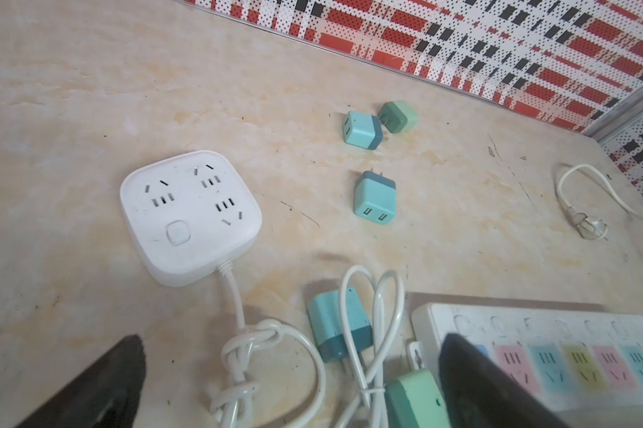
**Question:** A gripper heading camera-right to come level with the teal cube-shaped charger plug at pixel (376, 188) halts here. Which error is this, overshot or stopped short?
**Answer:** stopped short

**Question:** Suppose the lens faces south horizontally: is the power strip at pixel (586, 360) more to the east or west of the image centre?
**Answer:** west

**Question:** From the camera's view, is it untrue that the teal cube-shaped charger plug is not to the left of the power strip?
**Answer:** yes

